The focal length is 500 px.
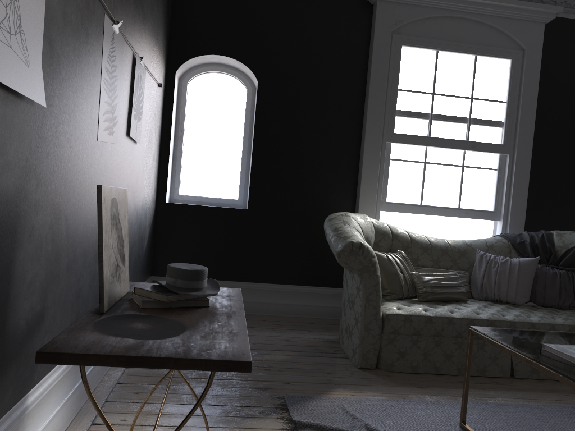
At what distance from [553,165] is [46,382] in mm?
5400

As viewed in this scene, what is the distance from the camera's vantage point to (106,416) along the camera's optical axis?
99.5 inches

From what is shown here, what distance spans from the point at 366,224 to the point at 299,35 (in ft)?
7.07

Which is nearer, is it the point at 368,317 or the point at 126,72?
the point at 126,72

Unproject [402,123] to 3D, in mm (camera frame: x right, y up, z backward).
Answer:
(1200, 1064, -5203)

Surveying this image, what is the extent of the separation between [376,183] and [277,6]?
208 cm

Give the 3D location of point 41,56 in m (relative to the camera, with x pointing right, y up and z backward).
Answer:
(-0.89, 0.61, -1.81)

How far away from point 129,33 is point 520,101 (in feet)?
13.4

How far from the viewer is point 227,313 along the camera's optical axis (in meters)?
1.88

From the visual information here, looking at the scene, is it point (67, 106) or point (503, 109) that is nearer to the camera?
point (67, 106)

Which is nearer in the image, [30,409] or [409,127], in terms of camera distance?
[30,409]

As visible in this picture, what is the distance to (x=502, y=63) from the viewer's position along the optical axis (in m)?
5.30

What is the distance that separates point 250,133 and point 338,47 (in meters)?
1.28

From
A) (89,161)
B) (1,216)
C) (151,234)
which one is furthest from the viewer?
(151,234)

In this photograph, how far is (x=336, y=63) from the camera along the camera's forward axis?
17.0ft

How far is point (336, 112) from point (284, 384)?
303 centimetres

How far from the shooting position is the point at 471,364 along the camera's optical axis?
3.69m

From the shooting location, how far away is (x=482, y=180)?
5396 mm

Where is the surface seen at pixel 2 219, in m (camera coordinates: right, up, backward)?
(-0.92, 0.02, -1.60)

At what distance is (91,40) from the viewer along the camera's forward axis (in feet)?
7.89

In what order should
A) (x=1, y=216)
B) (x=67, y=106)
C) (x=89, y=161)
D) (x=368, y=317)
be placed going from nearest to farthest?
1. (x=1, y=216)
2. (x=67, y=106)
3. (x=89, y=161)
4. (x=368, y=317)

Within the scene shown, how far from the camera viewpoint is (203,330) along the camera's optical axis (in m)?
1.61

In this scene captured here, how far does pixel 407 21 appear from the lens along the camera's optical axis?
5.11 metres
